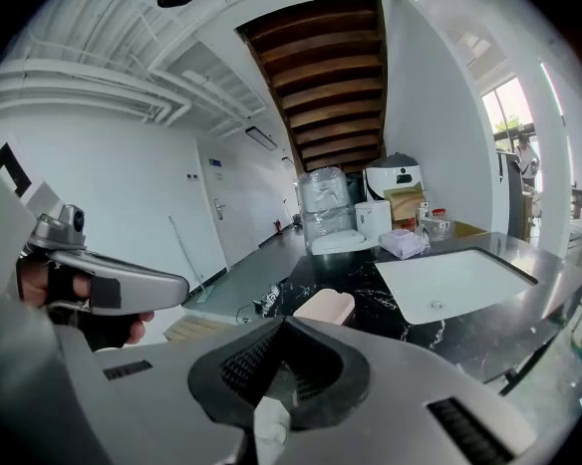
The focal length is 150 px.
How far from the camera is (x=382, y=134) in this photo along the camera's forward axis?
182.0cm

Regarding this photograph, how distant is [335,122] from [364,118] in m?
0.42

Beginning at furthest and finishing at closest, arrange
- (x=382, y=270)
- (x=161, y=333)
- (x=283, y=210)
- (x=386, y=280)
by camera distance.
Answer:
(x=283, y=210) → (x=161, y=333) → (x=382, y=270) → (x=386, y=280)

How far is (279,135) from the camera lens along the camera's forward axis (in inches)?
133.23

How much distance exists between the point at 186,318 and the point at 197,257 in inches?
29.94

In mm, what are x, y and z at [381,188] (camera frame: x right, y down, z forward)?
(859, -423, 1308)

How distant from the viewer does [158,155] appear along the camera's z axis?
4.396ft

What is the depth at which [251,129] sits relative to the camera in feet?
7.76

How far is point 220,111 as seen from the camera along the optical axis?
1.85 metres

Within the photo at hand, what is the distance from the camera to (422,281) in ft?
1.01

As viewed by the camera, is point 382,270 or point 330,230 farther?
point 330,230

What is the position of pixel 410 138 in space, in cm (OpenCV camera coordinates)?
(126.3, -100.5, 123.2)

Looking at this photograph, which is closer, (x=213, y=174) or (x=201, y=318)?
(x=201, y=318)

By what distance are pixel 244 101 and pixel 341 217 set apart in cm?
221.8

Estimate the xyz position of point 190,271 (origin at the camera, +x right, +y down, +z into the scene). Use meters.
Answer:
(-1.224, 0.468, 1.604)

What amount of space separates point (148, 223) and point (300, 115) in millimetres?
2188

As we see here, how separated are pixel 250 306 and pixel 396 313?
4.139 feet

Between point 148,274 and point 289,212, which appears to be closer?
point 148,274

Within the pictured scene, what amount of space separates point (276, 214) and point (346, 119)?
3.06 meters

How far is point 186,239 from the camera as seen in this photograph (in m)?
1.63

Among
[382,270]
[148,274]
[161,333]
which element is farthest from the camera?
[161,333]

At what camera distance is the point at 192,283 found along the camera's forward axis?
1592mm

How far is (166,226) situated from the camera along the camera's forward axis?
140.6 centimetres
